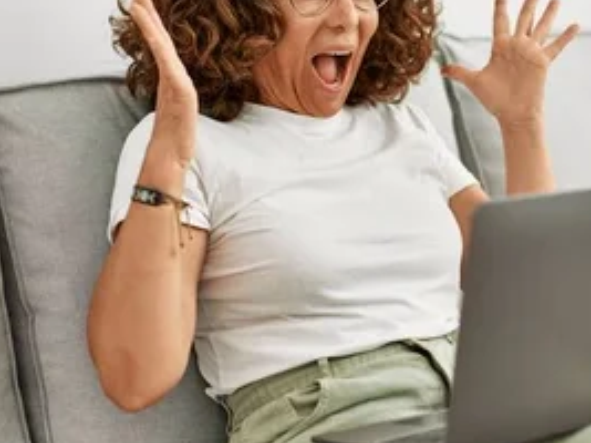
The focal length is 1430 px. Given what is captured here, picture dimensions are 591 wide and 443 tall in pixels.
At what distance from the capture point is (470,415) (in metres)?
1.22

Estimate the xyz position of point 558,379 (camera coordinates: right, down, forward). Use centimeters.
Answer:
(24, 14, 127)

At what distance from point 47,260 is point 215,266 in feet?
0.63

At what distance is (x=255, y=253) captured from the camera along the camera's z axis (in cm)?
155

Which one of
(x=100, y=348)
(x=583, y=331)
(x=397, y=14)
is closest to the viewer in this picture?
(x=583, y=331)

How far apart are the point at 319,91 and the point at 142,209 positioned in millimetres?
319

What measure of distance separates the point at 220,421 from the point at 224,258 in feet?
0.73

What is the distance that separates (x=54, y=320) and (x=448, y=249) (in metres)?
0.45

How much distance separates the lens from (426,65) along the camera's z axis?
1.88m

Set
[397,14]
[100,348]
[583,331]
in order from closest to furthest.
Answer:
[583,331] → [100,348] → [397,14]

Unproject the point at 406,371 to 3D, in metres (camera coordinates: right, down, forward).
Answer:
(0.12, 0.16, 1.55)

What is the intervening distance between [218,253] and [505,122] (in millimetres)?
485

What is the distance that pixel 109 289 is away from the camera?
1.48 m

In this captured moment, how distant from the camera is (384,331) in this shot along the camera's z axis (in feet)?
5.15

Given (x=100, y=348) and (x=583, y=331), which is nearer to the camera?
(x=583, y=331)

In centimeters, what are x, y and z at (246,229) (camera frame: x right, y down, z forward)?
(-5, 1, 155)

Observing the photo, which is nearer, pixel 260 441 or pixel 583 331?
pixel 583 331

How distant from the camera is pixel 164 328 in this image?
1461mm

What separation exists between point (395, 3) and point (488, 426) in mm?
713

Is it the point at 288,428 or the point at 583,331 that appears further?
the point at 288,428

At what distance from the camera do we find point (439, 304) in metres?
1.64

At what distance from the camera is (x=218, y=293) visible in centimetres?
157

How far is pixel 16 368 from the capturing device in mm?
1606
